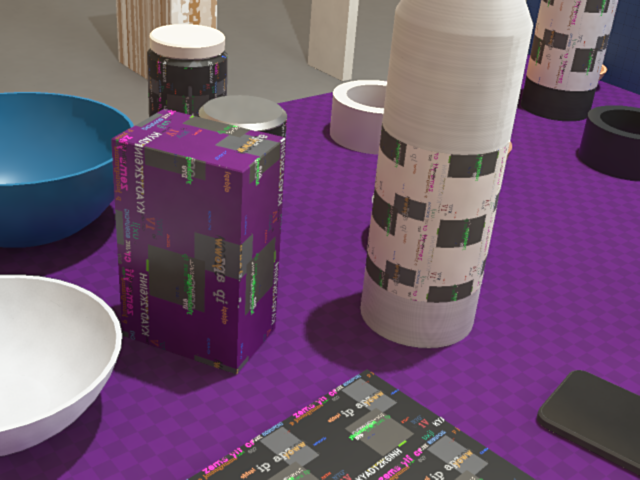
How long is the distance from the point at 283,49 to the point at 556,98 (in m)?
3.232

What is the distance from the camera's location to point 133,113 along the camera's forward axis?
328.2 centimetres

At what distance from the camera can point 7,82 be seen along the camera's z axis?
11.397 feet

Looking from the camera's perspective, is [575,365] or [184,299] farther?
[575,365]

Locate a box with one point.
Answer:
(198, 236)

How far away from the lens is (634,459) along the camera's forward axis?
20.43 inches

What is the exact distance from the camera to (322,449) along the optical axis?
50.5 centimetres

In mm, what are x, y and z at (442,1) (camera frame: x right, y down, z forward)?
(74, -144, 505)

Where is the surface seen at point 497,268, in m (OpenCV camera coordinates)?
(0.153, 0.025, 0.723)

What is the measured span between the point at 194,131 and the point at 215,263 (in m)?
0.087

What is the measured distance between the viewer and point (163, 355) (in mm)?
587

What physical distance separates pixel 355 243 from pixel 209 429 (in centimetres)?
26.6

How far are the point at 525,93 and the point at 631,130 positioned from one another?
153 millimetres

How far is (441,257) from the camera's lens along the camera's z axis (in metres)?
0.578

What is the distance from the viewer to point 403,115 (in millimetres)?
544

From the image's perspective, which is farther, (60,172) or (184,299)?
(60,172)

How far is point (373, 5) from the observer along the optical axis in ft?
16.471

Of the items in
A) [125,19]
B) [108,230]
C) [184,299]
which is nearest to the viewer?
[184,299]
